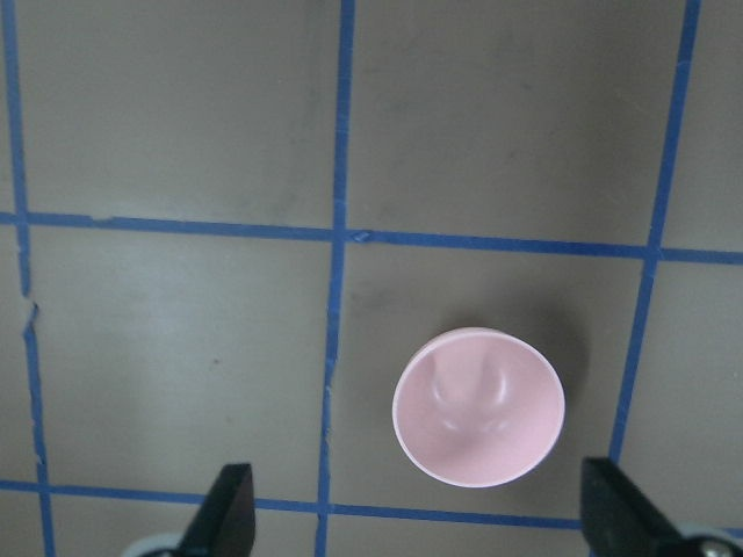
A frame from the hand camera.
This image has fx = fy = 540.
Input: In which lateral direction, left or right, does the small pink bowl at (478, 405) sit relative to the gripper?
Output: right
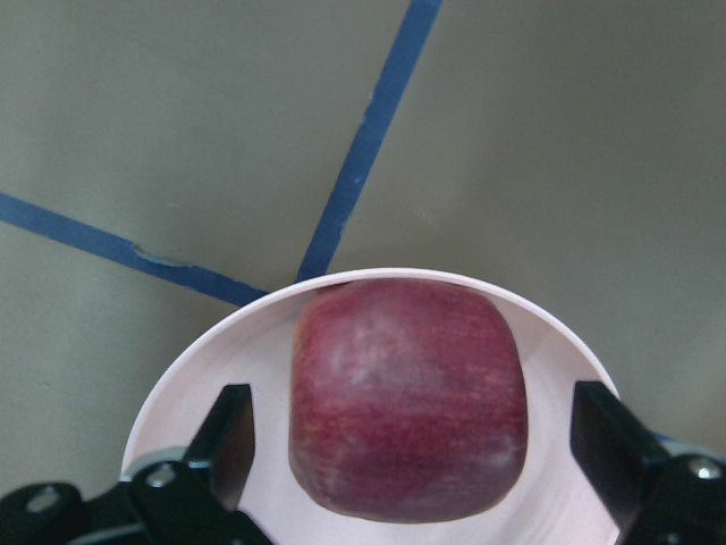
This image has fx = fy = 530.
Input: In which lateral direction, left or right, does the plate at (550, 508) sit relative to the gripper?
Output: right
